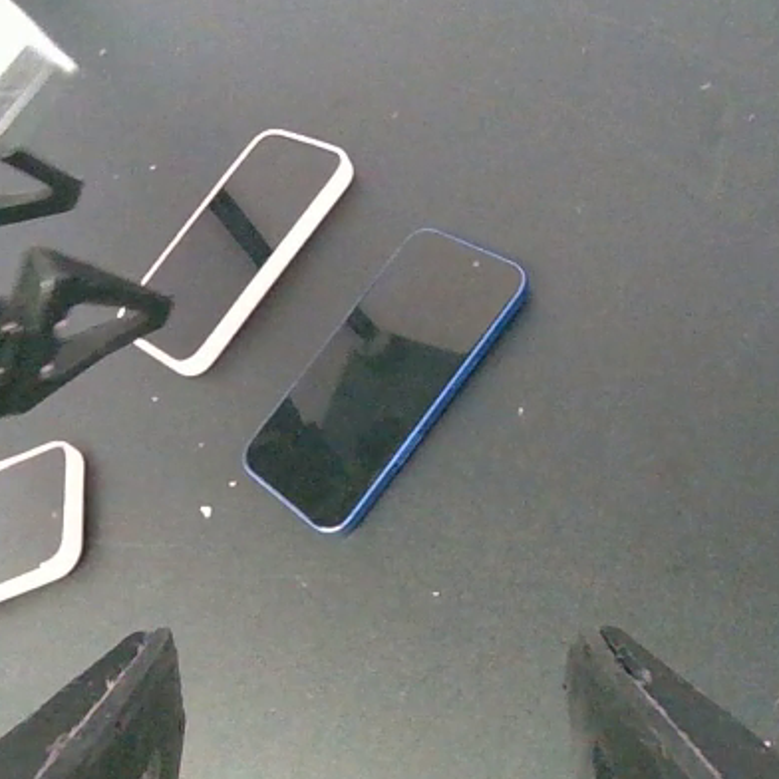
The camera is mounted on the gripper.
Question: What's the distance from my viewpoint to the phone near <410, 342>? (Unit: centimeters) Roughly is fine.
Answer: 36 cm.

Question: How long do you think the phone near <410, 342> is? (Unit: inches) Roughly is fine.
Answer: 6 in.

